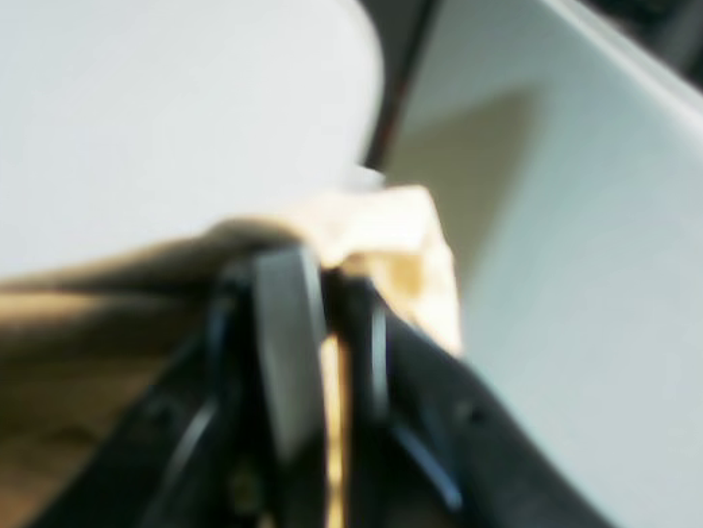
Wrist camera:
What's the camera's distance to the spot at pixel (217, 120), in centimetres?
Approximately 45.9 centimetres.
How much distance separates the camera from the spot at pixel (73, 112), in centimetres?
44.6 centimetres, roughly.
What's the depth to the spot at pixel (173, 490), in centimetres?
The spot at pixel (173, 490) sits about 7.1 centimetres away.
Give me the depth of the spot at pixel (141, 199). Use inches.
18.7 inches or so.
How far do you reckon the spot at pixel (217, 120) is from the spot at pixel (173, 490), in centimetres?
Approximately 40.8 centimetres.
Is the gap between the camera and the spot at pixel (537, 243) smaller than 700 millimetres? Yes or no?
Yes.
